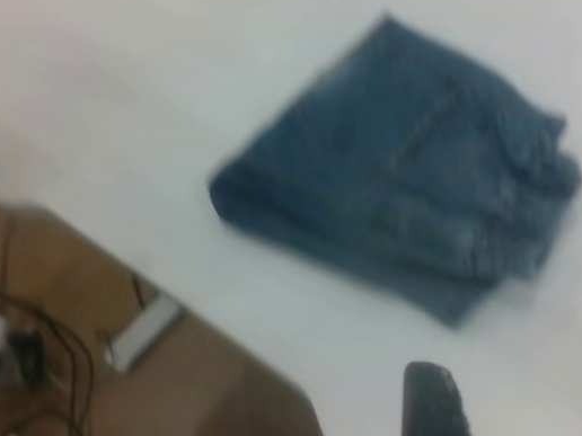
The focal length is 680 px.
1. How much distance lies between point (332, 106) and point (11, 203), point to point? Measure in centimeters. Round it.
31 cm
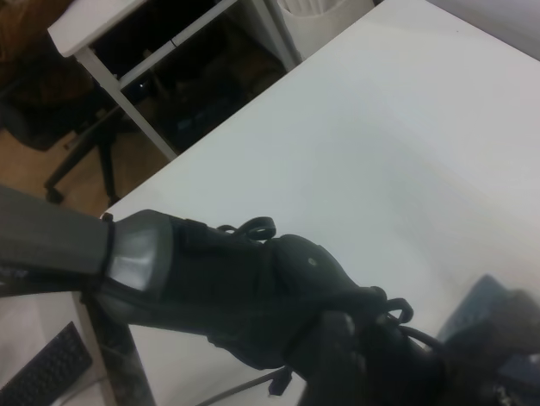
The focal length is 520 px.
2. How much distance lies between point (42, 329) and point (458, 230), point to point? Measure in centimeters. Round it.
99 cm
